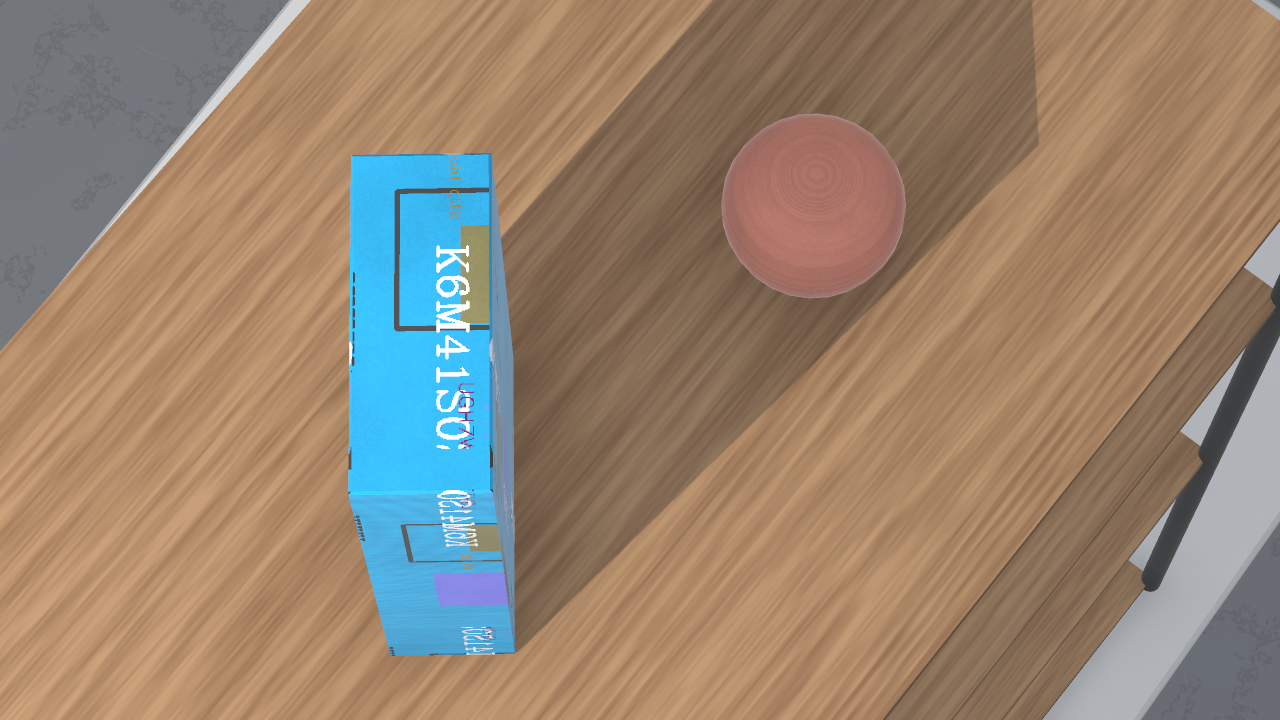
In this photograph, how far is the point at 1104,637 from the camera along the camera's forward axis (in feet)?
6.08

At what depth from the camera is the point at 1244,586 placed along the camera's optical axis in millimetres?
2706

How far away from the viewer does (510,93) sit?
1281mm

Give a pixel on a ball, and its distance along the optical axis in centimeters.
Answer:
(813, 205), 121.0 centimeters

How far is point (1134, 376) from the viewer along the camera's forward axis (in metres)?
1.25

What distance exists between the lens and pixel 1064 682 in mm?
1848

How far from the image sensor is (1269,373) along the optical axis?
6.235 ft

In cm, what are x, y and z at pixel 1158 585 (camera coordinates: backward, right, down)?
(-186.1, 24.0, 10.4)

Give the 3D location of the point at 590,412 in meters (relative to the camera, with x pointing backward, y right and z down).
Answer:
(-1.248, -0.015, 0.016)

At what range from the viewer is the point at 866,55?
128.4cm

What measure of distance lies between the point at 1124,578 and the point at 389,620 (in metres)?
0.74

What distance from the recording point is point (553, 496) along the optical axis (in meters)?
1.24

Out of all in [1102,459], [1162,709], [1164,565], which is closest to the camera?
[1102,459]

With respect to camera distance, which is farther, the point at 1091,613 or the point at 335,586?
the point at 1091,613

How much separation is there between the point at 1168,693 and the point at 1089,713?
2.782 feet

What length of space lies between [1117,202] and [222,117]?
285 mm

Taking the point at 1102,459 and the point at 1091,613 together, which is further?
the point at 1091,613

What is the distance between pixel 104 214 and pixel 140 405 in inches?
61.39
